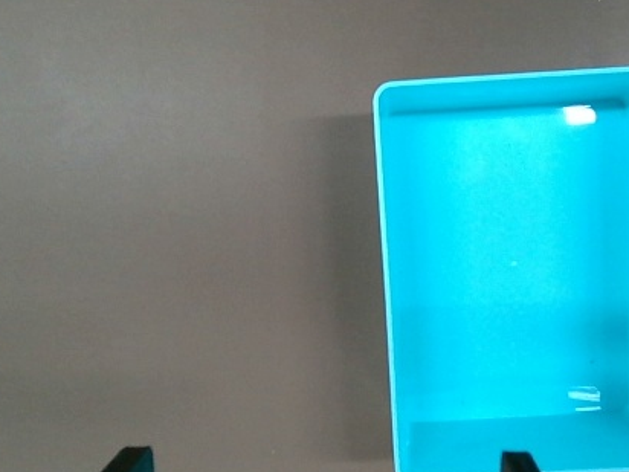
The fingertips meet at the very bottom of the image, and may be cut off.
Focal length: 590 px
* **delta to the turquoise bin near (538, 263) (gripper frame):** 17 cm right, 0 cm up, 39 cm forward
